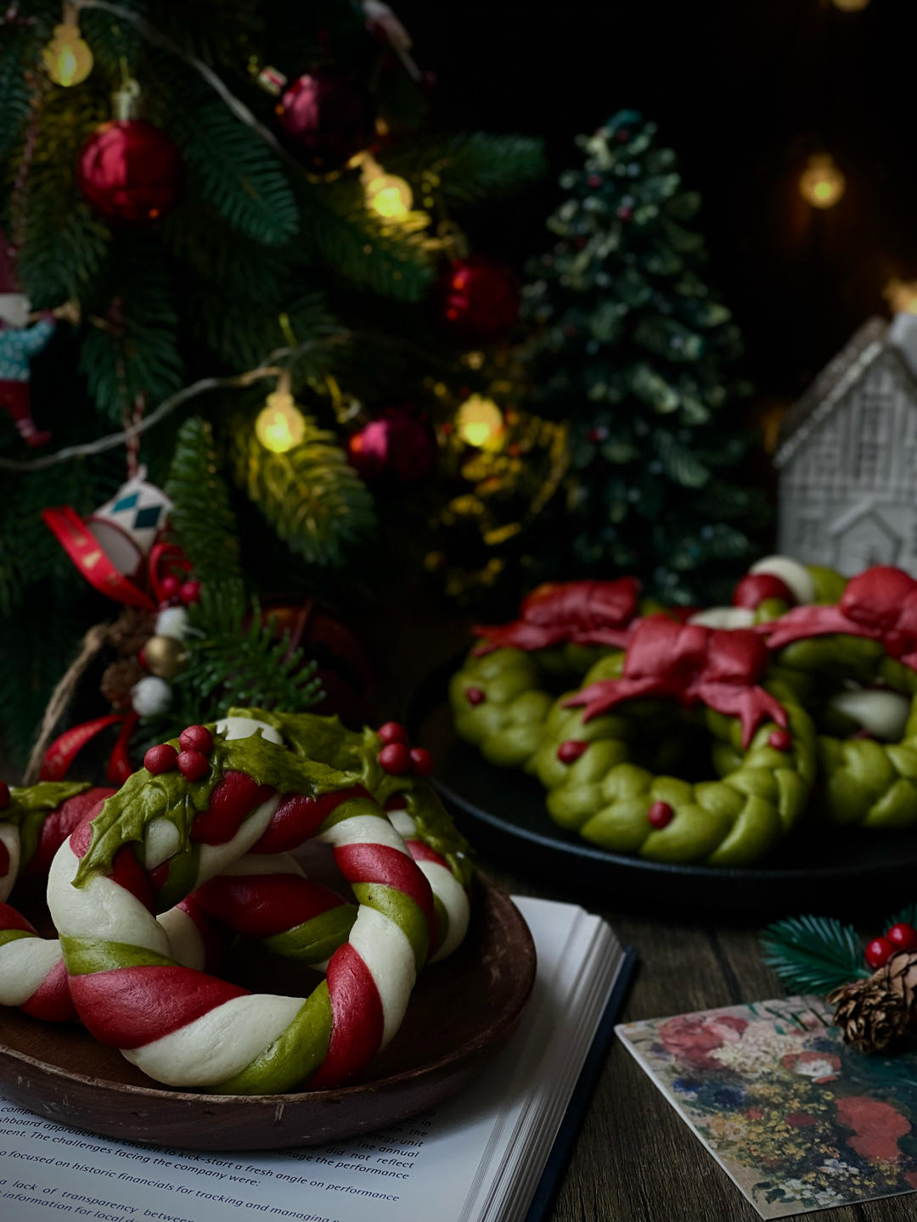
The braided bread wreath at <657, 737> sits 0.840 meters from the camera.
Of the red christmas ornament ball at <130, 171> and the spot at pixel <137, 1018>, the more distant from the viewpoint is the red christmas ornament ball at <130, 171>.
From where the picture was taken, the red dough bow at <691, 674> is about 0.811 meters away.
